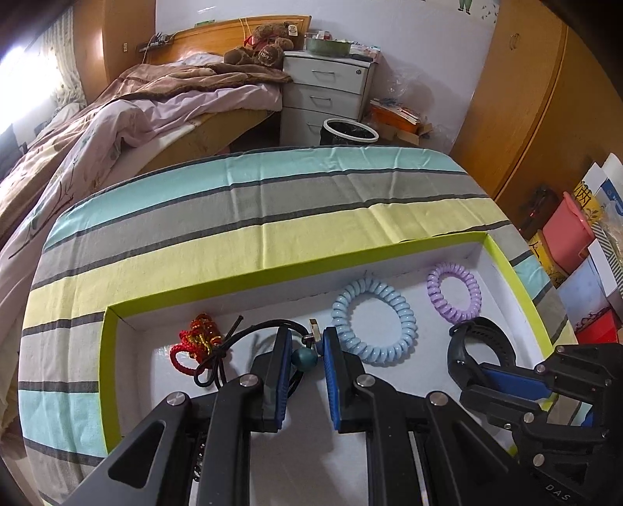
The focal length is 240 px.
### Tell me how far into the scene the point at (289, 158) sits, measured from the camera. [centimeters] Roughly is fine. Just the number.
24

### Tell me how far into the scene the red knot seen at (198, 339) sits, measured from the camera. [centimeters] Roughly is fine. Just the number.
11

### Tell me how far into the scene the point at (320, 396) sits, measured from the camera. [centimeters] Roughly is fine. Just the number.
11

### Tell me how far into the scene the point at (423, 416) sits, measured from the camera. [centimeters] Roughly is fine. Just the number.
6

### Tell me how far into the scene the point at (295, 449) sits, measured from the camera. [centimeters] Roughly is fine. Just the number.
10

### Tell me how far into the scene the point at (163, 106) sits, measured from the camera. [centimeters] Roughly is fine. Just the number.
51

